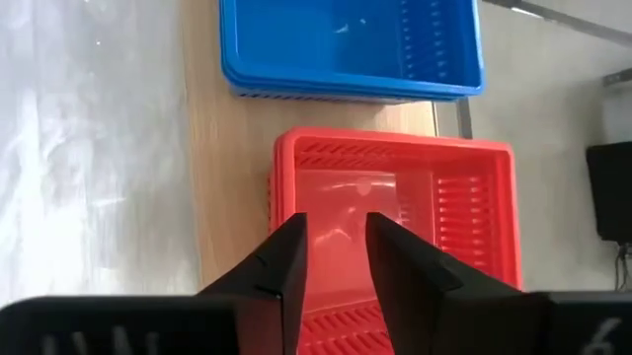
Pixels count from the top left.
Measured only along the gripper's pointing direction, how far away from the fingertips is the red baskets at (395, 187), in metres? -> 0.143 metres
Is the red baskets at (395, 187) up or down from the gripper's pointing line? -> down
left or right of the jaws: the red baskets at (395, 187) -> right
